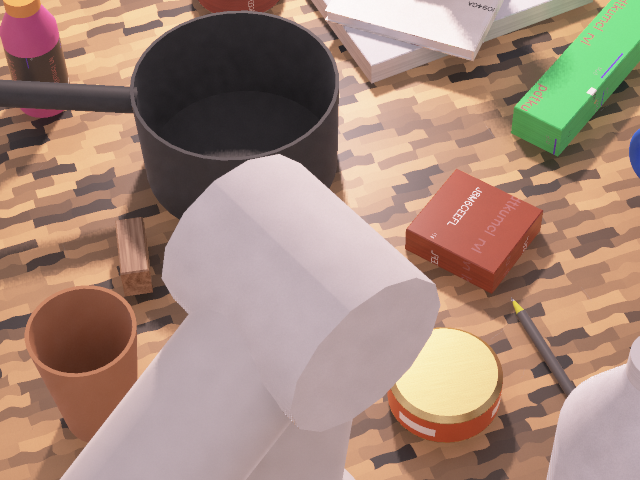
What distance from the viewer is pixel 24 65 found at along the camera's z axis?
1.242 metres

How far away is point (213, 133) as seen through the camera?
1.271 m

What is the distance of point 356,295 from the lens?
2.104 feet

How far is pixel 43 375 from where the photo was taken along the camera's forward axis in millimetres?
1011

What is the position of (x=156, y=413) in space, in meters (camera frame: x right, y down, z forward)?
(-0.075, 0.080, 0.672)

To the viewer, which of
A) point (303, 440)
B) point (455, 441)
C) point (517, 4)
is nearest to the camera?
point (303, 440)

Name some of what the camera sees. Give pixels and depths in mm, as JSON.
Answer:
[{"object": "block", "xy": [133, 256], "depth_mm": 1154}, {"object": "can", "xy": [449, 388], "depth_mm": 1065}]

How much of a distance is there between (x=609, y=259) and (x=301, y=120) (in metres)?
0.295

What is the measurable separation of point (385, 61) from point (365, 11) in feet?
0.181

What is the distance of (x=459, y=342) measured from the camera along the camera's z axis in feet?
3.576

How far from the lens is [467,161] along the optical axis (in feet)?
4.099

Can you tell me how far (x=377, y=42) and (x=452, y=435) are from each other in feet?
1.332

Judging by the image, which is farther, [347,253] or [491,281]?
[491,281]

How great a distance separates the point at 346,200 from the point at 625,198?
0.233 m

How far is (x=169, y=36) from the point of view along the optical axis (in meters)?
1.222

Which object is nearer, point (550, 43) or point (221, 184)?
point (221, 184)

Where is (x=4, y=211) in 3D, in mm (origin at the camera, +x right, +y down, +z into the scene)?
(-265, -24, 1226)

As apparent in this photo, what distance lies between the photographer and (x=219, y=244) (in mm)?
672
